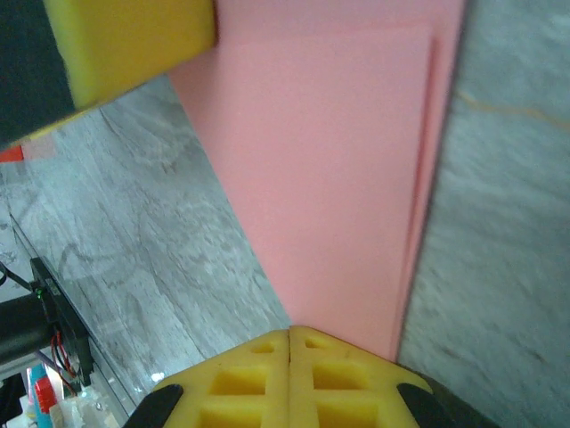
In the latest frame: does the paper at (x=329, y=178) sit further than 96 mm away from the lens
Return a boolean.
false
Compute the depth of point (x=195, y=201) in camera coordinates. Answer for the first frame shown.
120 mm
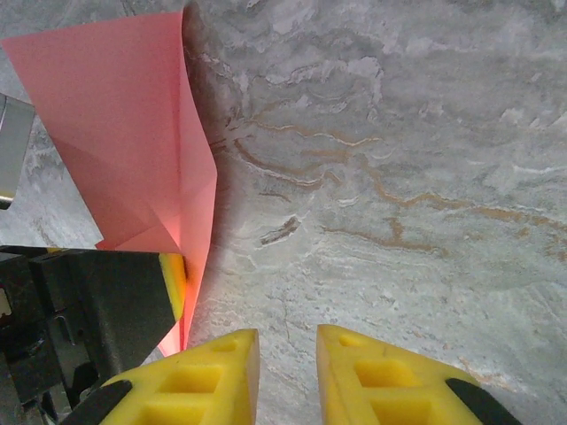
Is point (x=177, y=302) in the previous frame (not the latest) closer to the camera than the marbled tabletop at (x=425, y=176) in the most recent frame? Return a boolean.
false
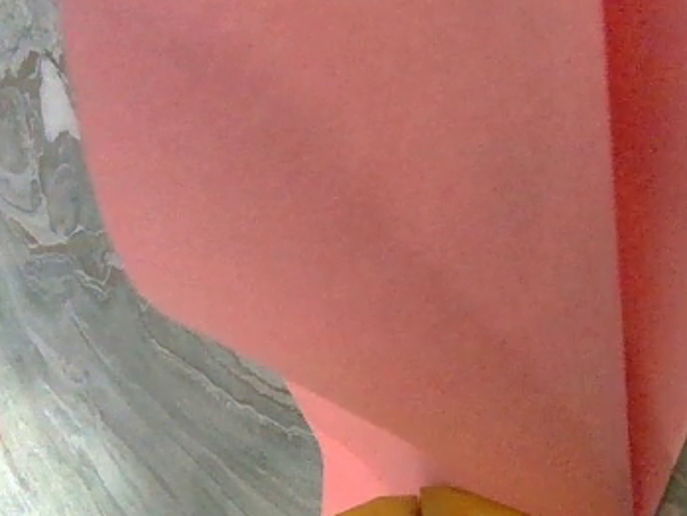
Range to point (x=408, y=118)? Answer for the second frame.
115 mm
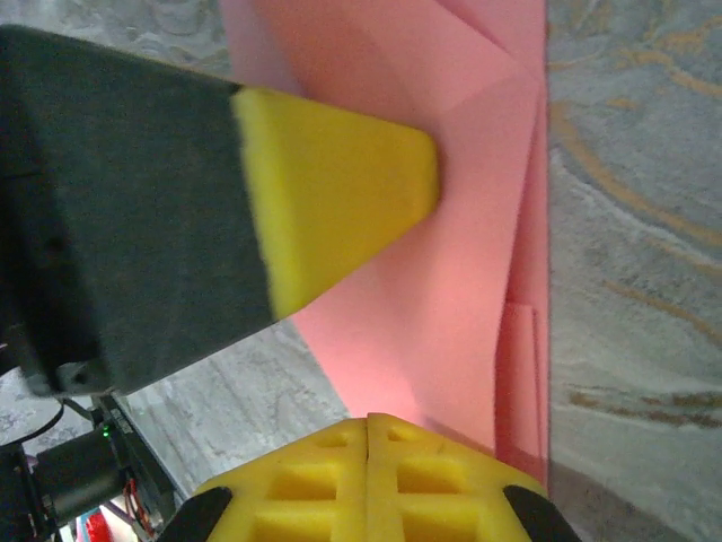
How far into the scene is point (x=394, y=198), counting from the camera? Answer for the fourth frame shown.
78 mm
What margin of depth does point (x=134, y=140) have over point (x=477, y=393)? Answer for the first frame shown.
85 mm
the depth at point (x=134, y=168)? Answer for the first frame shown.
154 mm
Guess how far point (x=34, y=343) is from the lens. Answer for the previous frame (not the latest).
229 mm
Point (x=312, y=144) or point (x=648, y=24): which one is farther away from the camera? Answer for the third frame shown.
point (x=312, y=144)
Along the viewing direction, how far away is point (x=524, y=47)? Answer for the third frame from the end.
94 mm
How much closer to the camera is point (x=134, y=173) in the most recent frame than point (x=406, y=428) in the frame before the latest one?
32 mm
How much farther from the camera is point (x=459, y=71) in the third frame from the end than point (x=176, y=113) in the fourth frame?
45 mm
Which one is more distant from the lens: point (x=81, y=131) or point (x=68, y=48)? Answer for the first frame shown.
point (x=81, y=131)
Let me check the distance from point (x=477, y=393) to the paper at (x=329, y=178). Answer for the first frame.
49 mm
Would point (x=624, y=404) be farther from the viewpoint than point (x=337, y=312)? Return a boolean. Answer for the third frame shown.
false
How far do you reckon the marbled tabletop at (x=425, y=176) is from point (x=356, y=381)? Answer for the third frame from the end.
74 mm
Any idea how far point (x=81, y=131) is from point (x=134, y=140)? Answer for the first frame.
76 mm
